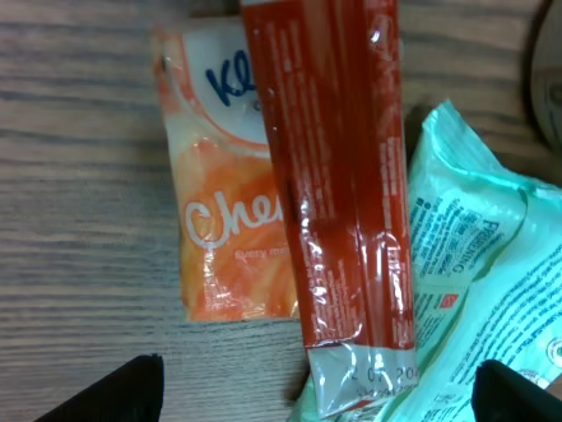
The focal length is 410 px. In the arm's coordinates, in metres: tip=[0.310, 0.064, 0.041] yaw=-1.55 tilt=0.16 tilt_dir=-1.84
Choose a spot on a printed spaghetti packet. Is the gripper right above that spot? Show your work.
Printed spaghetti packet: at (323, 42)
Spot straight below the gripper: (299, 265)
Error right in the image ≈ 0.002 m
Error up in the image ≈ 0.070 m
Image right, in the arm's axes = (cos(yaw), sin(yaw)) = (cos(-1.55), sin(-1.55)) = (0.021, -1.000)
Image up, in the arm's axes = (-sin(yaw), cos(yaw)) = (1.000, 0.021)
Move = error right × image right + error up × image up = 0.002 × (0.021, -1.000) + 0.070 × (1.000, 0.021) = (0.070, -0.001) m
Target = tip + move = (0.310, 0.064) + (0.070, -0.001) = (0.380, 0.063) m
Distance to move = √(0.070² + (-0.001)²) = 0.070 m
Lined up (within 0.02 m)? 0.070 ≥ 0.02, so no
